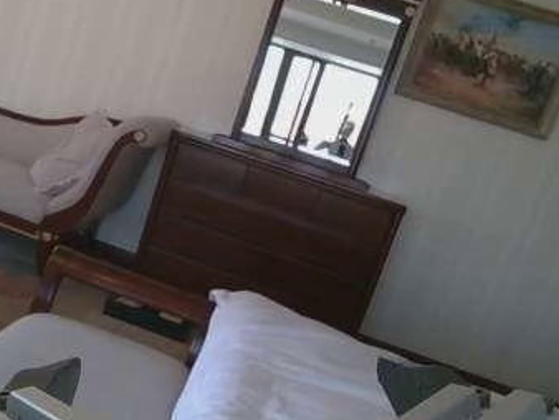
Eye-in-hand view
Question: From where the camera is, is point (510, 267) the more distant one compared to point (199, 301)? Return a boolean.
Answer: true

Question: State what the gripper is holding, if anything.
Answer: The gripper isn't holding anything; its jaws are apart with nothing gripped between them.

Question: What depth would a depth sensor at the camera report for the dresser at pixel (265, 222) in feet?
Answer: Roughly 10.4 ft from the viewpoint.

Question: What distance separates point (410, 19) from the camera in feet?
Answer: Looks like 11.3 ft.

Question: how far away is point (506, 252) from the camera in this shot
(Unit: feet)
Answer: Its depth is about 11.8 ft.

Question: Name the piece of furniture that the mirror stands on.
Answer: The dark wooden dresser

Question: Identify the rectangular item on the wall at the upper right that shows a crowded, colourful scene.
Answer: A framed painting

